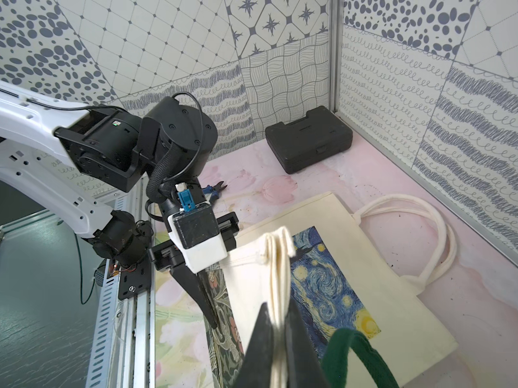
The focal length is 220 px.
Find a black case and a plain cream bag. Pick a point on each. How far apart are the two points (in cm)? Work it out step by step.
Black case: at (303, 142), depth ≈ 65.7 cm
Plain cream bag: at (413, 341), depth ≈ 36.5 cm
Offset across the image ≈ 40.1 cm
Depth offset = 65.7 - 36.5 = 29.2 cm
Straight-line distance = sqrt(offset across the image^2 + depth offset^2) = sqrt(40.1^2 + 29.2^2) = 49.6 cm
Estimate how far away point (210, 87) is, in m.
0.671
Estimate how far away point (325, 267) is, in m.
0.470
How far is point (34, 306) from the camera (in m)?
0.524
